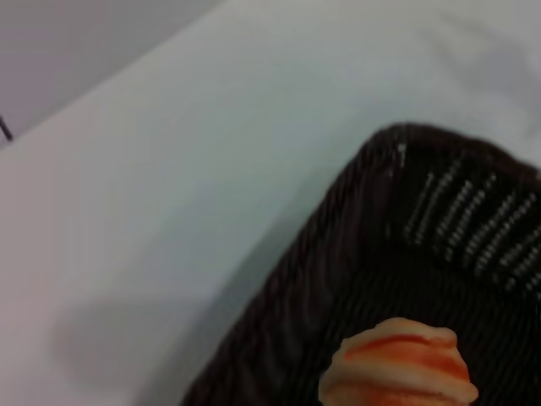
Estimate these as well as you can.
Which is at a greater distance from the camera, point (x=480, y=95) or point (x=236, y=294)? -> It would be point (x=480, y=95).
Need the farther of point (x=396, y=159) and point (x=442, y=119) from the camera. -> Point (x=442, y=119).
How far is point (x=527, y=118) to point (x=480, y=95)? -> Straight line: 1.8 inches.
